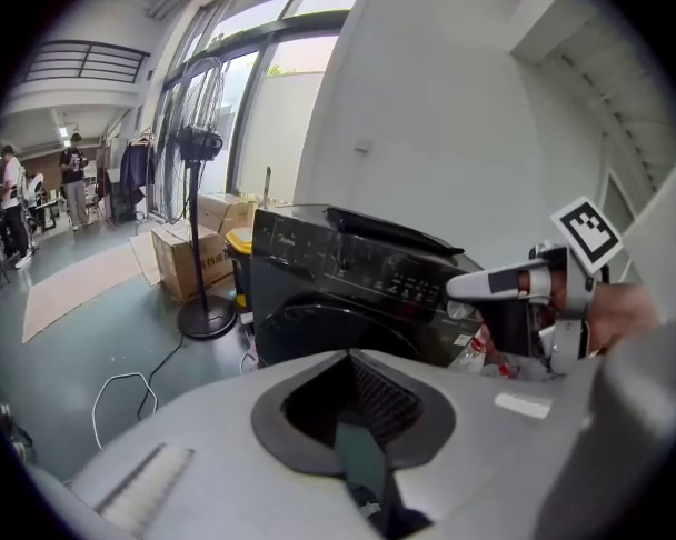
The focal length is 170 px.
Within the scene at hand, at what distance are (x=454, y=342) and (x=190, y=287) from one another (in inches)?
57.23

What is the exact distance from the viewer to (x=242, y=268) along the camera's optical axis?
3.193 ft

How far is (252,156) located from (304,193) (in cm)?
87.9

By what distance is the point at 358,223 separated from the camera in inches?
12.54

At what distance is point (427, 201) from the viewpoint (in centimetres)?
87.1

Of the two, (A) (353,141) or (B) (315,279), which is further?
(A) (353,141)

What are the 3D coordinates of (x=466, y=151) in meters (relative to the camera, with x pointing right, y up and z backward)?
(0.735, 0.687, -0.695)

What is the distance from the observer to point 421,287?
29.8cm

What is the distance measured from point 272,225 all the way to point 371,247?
216 mm

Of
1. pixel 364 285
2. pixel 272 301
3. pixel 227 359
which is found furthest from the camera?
pixel 227 359

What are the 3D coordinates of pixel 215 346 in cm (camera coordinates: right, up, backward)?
(-71.7, -44.2, -80.3)

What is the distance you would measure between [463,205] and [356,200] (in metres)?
0.651

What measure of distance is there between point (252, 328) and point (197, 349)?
35.6 cm

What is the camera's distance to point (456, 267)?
0.911 feet

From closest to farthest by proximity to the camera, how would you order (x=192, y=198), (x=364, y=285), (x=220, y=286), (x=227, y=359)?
(x=364, y=285), (x=192, y=198), (x=227, y=359), (x=220, y=286)

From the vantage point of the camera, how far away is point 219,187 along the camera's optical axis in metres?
1.544

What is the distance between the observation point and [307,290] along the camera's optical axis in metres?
0.376

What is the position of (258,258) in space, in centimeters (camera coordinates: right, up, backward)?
(-19.5, 2.9, -39.0)

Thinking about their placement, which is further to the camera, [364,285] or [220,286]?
[220,286]

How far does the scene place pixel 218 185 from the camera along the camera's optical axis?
1.538m

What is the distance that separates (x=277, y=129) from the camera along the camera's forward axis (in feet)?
3.840

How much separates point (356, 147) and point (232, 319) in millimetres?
1331

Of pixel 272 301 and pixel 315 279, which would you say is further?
pixel 272 301
